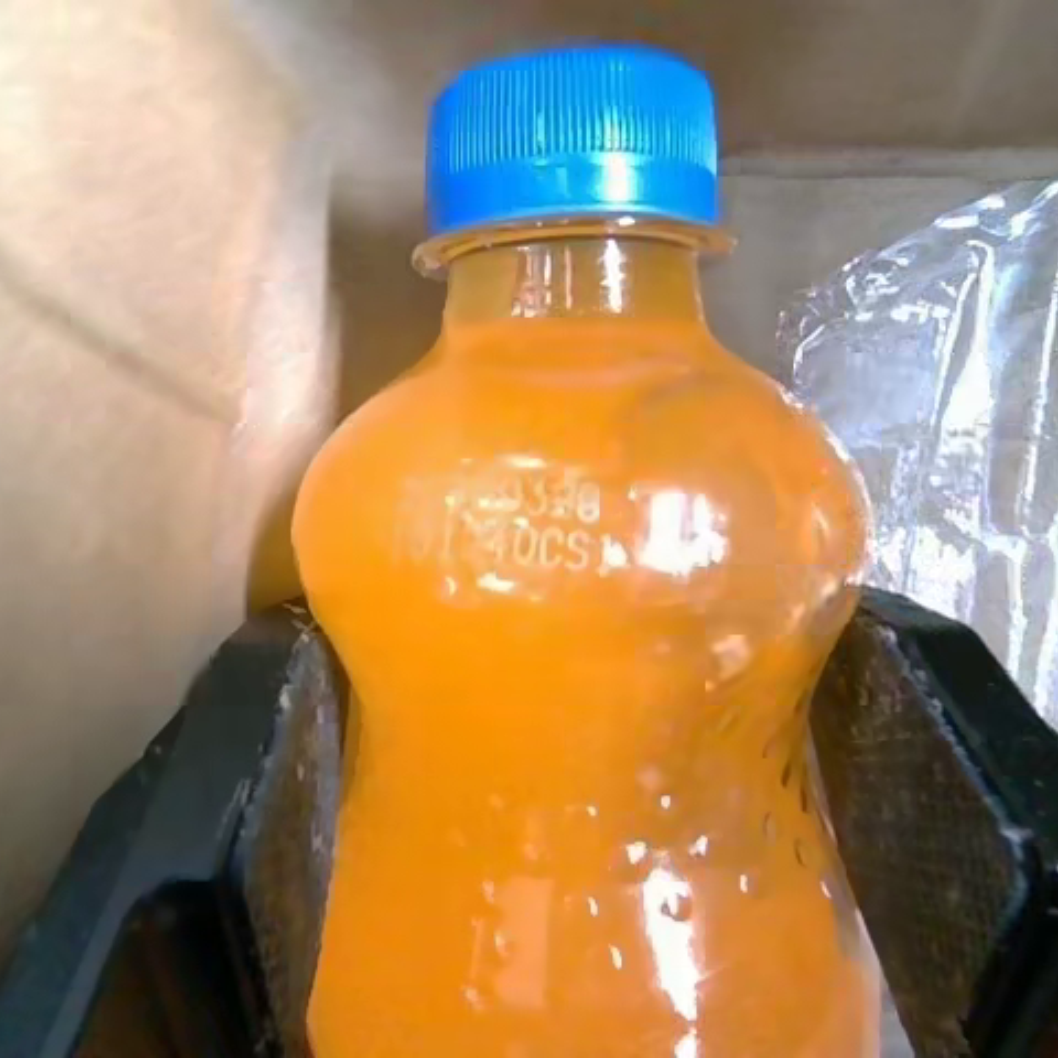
### Estimate the blue cap's real width, not how big it looks in the image.
15 millimeters.

### Quick question, how long is the blue cap?
Options: 28 millimeters | 82 millimeters | 48 millimeters | 16 millimeters
28 millimeters

### The blue cap is how far from the camera?
Options: 36 millimeters | 76 millimeters
76 millimeters

